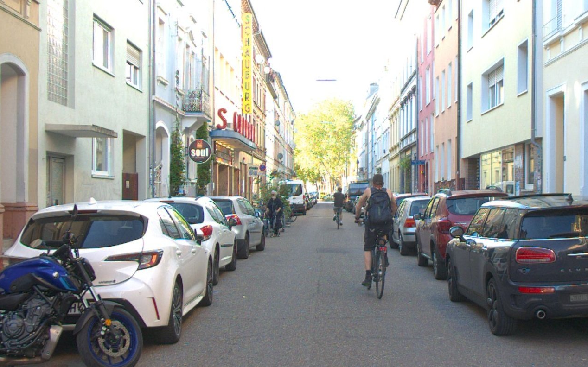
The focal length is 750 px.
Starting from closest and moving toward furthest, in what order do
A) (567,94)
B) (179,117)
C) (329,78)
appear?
(567,94), (179,117), (329,78)

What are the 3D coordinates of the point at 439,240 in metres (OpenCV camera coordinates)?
(2.65, 0.98, 13.48)

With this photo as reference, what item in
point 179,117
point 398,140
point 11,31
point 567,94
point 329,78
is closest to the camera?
point 11,31

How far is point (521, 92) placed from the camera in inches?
861

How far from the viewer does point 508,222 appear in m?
8.45

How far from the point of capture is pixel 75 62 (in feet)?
60.3

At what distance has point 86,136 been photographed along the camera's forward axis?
1761cm

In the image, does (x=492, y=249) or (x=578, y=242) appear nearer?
(x=578, y=242)

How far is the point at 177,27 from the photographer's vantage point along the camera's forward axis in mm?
30161

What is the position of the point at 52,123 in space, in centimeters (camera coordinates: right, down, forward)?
(-523, -124, 1676)

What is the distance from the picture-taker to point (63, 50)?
18.0 m

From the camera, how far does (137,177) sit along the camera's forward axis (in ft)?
82.6

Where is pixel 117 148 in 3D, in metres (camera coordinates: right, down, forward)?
(-5.02, -0.93, 21.87)

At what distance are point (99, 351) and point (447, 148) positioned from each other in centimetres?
3020

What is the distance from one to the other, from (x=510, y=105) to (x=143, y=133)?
38.8 feet

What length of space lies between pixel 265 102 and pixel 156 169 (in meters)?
46.9

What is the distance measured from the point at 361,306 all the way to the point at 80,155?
10650 millimetres

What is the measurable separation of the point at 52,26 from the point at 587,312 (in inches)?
538

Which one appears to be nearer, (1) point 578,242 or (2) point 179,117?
(1) point 578,242

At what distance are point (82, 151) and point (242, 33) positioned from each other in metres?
36.7

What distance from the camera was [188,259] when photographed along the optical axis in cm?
844

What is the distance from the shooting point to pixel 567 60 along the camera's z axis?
18065 millimetres

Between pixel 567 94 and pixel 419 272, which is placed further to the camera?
pixel 567 94
